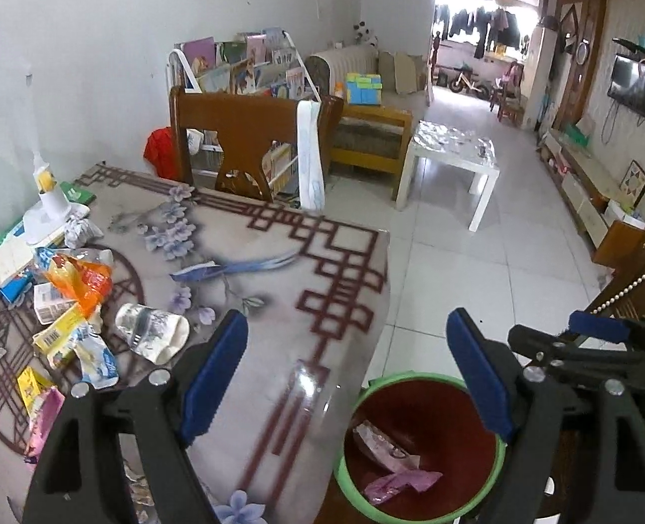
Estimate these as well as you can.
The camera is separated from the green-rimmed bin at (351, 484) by 0.305 meters.
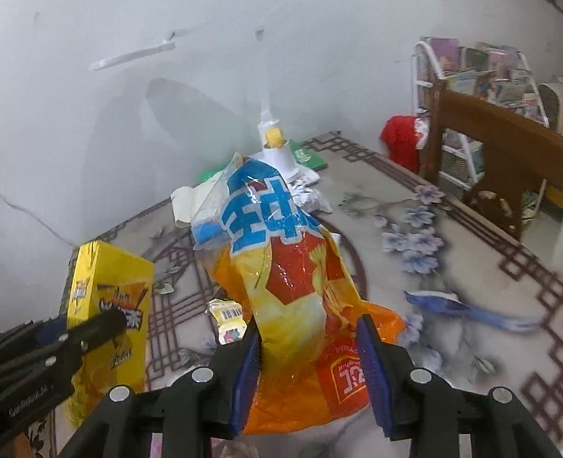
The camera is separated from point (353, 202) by 0.540 meters.
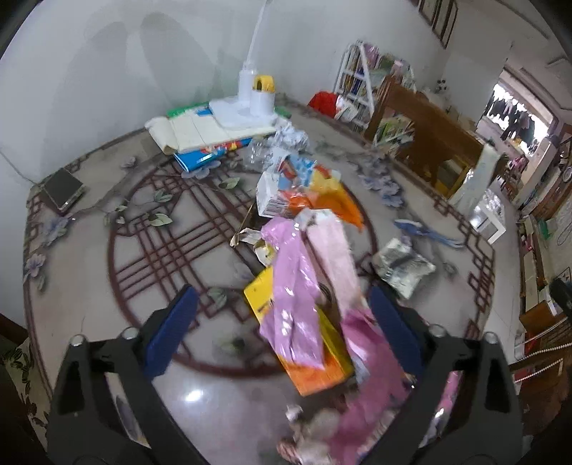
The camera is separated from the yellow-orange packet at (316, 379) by 0.165 meters.
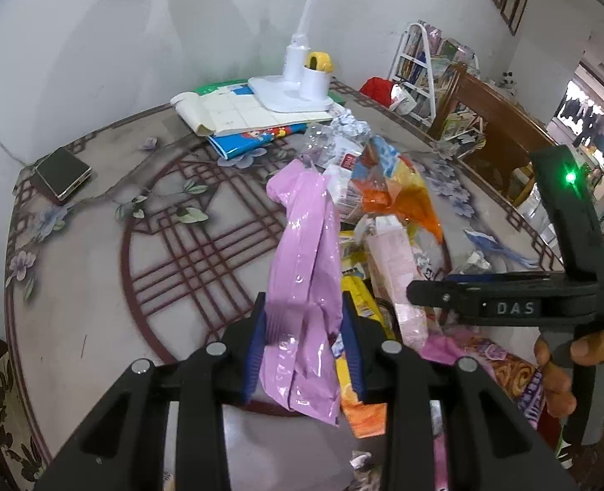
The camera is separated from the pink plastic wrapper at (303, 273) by 0.116 meters.
